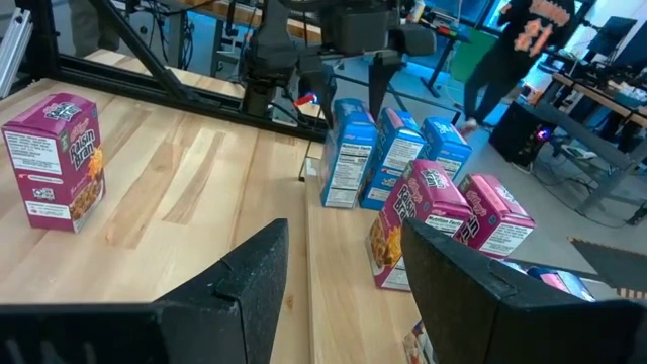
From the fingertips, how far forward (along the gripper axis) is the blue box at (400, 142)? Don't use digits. Two hundred eighty-four millimetres.
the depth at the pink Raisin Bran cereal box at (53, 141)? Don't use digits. Two hundred eighty-two millimetres.
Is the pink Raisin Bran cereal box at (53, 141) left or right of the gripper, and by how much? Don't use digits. Left by two hundred forty-three millimetres.
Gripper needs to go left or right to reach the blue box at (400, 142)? Right.
